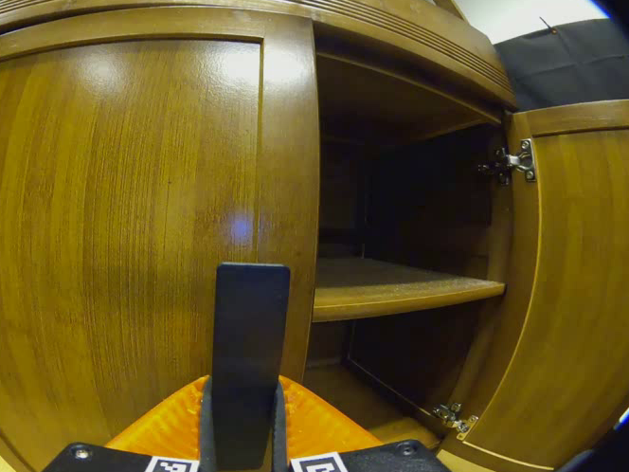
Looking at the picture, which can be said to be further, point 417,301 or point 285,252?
point 417,301

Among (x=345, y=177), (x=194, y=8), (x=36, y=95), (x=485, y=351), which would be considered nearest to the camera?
(x=36, y=95)

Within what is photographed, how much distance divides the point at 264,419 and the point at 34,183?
0.183 metres

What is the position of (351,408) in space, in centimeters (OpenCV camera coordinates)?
(7.5, 29.9, 40.1)

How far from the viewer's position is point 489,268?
30.5 centimetres

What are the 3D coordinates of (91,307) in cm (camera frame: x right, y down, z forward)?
(-11.8, 4.6, 12.7)

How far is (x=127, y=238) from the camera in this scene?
0.133 metres

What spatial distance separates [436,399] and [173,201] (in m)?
0.424

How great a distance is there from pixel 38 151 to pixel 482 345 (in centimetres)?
45.1

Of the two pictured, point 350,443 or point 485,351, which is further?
point 485,351

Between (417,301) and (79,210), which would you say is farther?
(417,301)

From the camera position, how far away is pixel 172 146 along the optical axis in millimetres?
138

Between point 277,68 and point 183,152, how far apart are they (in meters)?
0.078

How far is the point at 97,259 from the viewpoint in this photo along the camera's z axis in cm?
12.7

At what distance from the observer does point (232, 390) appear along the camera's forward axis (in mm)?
114

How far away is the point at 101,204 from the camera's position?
0.126 metres

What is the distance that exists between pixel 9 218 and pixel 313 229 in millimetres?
174

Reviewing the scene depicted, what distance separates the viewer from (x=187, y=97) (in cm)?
13.8

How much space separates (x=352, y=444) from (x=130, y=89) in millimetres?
210

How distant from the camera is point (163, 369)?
0.146m

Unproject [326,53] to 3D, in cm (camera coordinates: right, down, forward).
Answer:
(1.9, -16.0, 19.8)

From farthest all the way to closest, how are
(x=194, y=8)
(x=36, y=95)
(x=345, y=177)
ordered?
(x=345, y=177)
(x=194, y=8)
(x=36, y=95)

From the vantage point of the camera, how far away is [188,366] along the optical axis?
0.151 m
